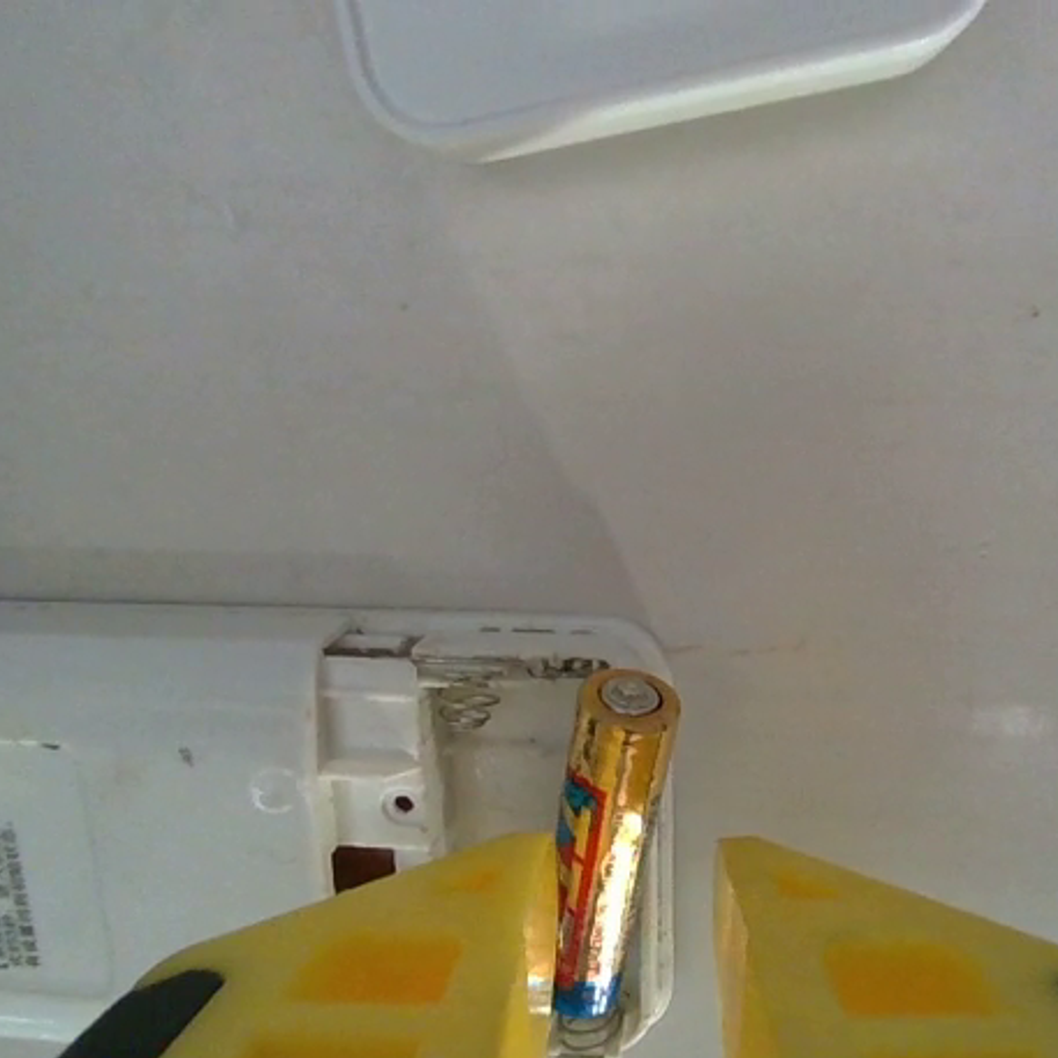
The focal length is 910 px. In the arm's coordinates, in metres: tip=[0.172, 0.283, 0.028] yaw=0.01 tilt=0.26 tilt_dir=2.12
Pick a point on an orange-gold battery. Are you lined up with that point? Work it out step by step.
Orange-gold battery: pixel (626, 707)
Spot straight below the gripper: (639, 877)
Error right in the picture: about -0.002 m
Error up in the picture: about 0.018 m
Picture right, in the arm's axes = (cos(yaw), sin(yaw)) = (cos(0.01), sin(0.01)) = (1.000, 0.010)
Picture up, in the arm's axes = (-sin(yaw), cos(yaw)) = (-0.010, 1.000)
Move = error right * picture right + error up * picture up = -0.002 * (1.000, 0.010) + 0.018 * (-0.010, 1.000) = (-0.002, 0.018) m
Target = tip + move = (0.172, 0.283) + (-0.002, 0.018) = (0.170, 0.301) m
Distance to move = sqrt((-0.002)^2 + 0.018^2) = 0.018 m
Lined up (within 0.02 m)? 0.018 < 0.02, so yes
